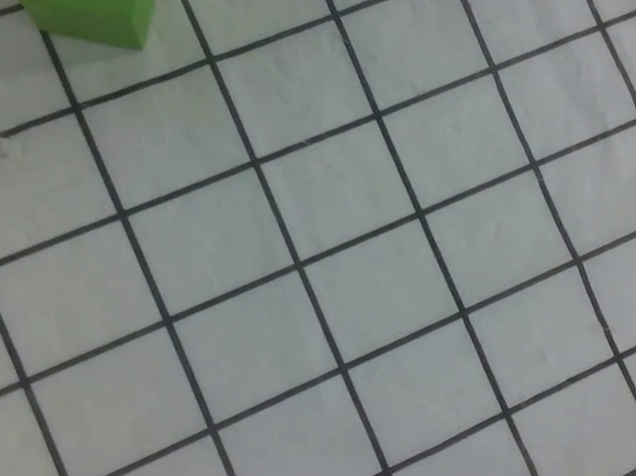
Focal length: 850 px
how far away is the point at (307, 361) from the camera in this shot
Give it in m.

approximately 0.30 metres

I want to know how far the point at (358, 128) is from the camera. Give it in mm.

approximately 314 millimetres

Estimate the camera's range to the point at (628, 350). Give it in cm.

approximately 32 centimetres

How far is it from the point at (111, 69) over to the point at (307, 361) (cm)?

approximately 12 centimetres

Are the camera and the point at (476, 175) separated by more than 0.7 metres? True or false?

false

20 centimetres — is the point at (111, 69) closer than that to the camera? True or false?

false

